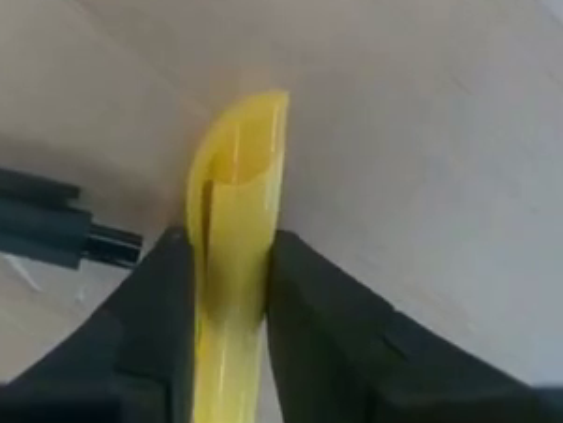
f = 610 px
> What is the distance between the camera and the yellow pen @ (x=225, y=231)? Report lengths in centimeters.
9.4
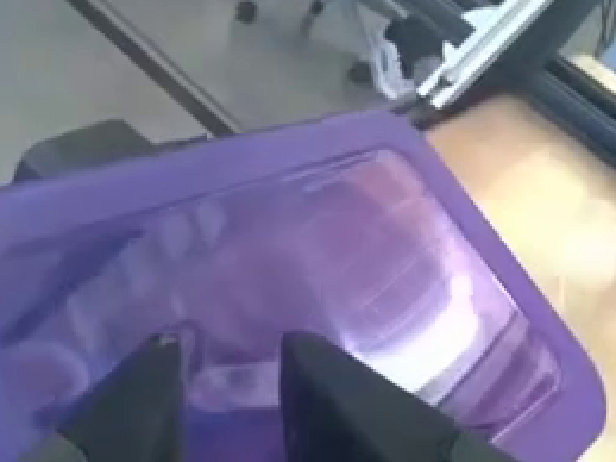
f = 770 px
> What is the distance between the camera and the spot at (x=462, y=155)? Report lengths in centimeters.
48.2
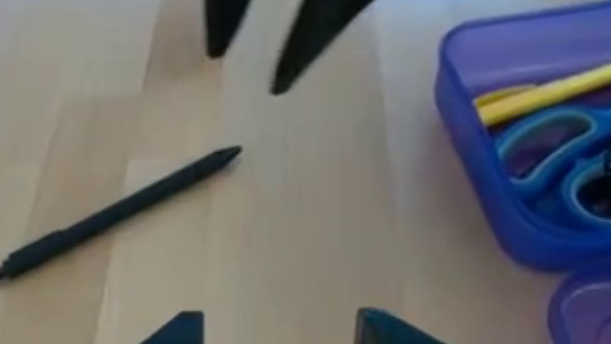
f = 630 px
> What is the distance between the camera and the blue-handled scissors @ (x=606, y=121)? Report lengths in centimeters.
33.8
